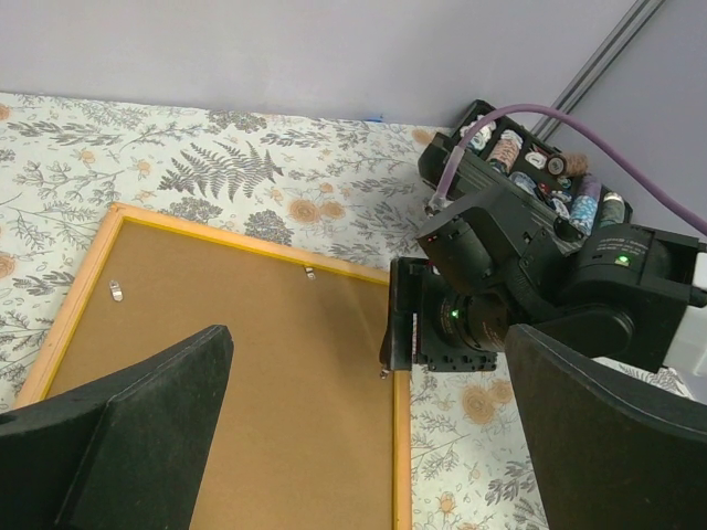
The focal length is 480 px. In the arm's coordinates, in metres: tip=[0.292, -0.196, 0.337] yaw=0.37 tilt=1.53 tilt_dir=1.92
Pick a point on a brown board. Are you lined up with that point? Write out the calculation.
Brown board: pixel (312, 449)
Where the gripper would land if it went straight down: (225, 512)
Offset right in the picture ≈ 0.068 m
Offset up in the picture ≈ 0.057 m
Picture right, in the arm's axes = (cos(yaw), sin(yaw)) = (cos(0.37), sin(0.37)) = (0.932, 0.362)
Picture up, in the arm's axes = (-sin(yaw), cos(yaw)) = (-0.362, 0.932)
Move = offset right × picture right + offset up × picture up = 0.068 × (0.932, 0.362) + 0.057 × (-0.362, 0.932) = (0.043, 0.078) m
Goal = tip + move = (0.292, -0.196) + (0.043, 0.078) = (0.335, -0.118) m
Distance to move = √(0.043² + 0.078²) = 0.089 m
Lined up (within 0.02 m)? 0.089 ≥ 0.02, so no
